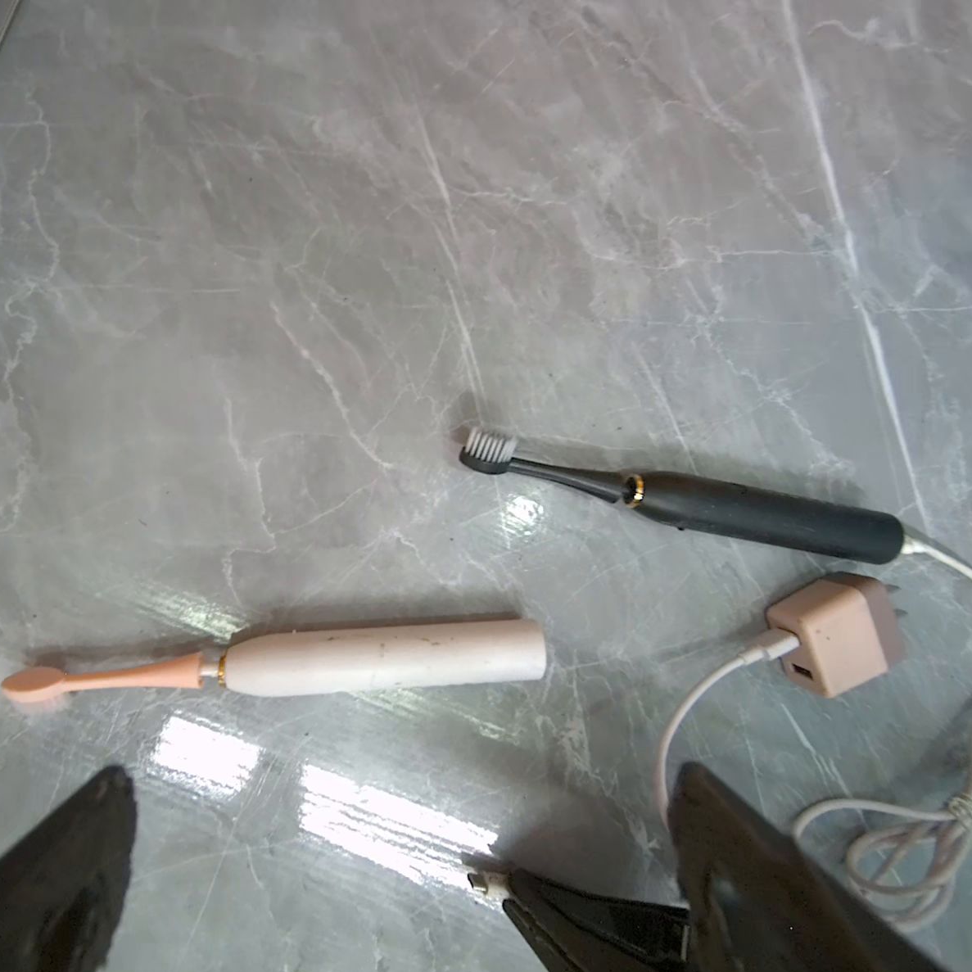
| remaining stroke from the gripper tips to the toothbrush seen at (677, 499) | 0.16 metres |
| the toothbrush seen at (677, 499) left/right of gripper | right |
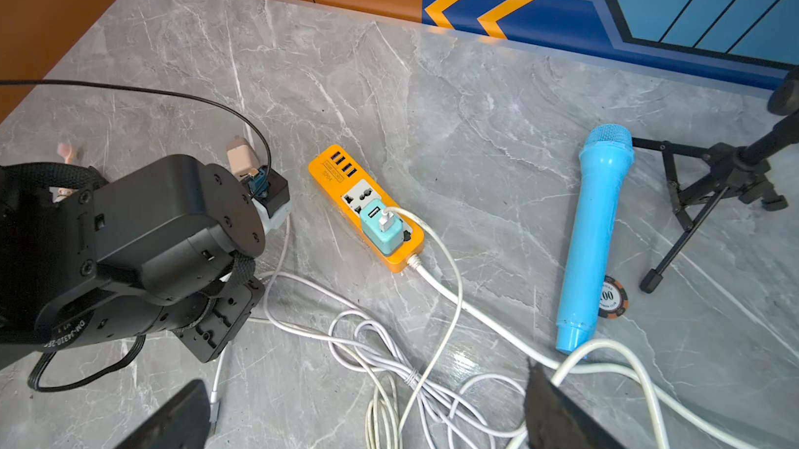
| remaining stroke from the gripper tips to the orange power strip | 0.30 metres |
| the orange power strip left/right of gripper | left |
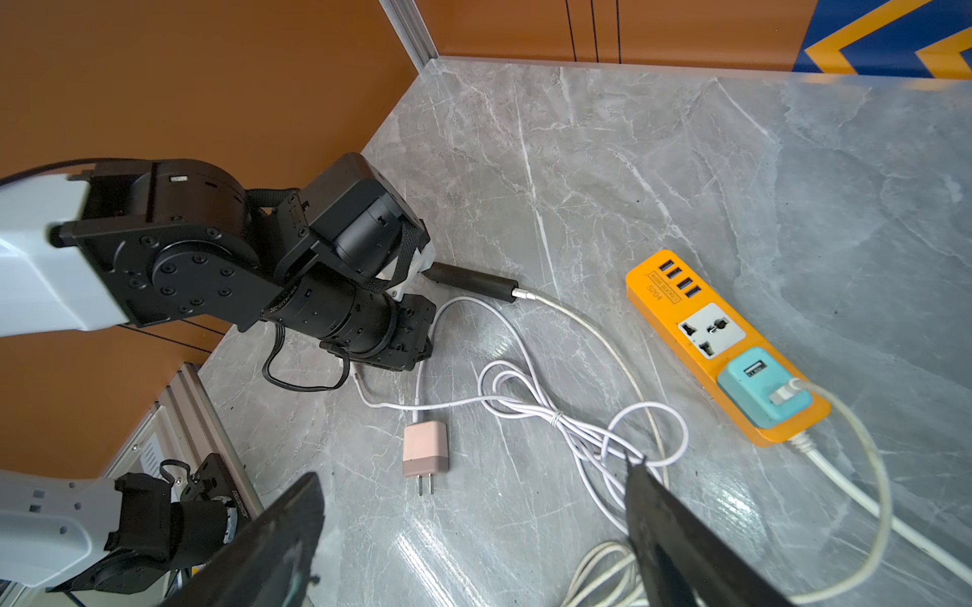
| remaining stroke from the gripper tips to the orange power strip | 0.20 metres |
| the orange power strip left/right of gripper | right |
